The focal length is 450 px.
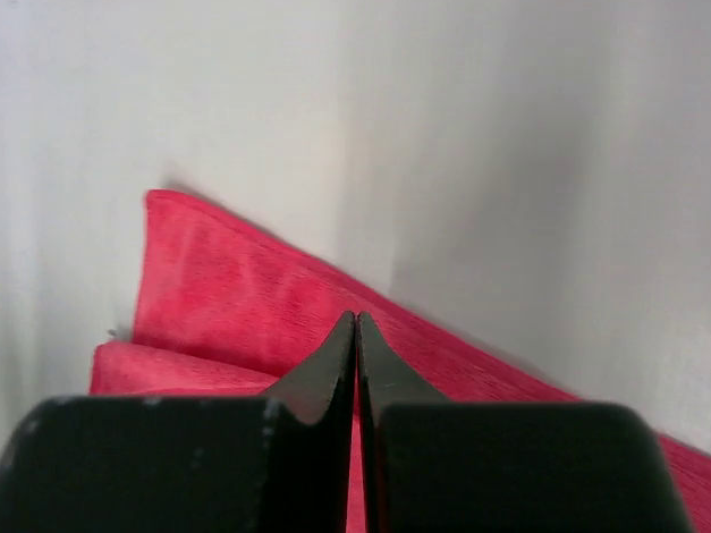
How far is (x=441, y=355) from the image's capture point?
157mm

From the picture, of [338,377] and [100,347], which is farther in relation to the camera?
[100,347]

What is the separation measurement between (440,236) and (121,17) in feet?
0.67

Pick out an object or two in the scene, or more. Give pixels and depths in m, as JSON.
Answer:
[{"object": "red cloth", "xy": [243, 311], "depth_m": 0.206}]

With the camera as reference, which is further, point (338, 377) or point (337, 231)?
point (337, 231)

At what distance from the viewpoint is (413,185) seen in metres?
0.16

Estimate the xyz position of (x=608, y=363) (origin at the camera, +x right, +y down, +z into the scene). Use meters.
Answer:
(0.077, 0.029, 0.132)

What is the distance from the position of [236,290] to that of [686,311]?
0.557 feet

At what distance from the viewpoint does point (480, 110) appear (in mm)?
143

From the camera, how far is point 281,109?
18.3cm

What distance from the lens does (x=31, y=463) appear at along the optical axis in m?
0.03

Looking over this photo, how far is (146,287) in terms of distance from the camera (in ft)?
0.78

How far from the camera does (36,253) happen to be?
293 millimetres

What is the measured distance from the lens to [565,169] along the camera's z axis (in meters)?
0.13

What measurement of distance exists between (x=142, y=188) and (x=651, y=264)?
228 millimetres

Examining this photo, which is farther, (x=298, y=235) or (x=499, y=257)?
(x=298, y=235)

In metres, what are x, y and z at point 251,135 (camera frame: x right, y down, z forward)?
(-0.045, -0.057, 0.193)

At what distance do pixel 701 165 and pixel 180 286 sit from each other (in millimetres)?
214
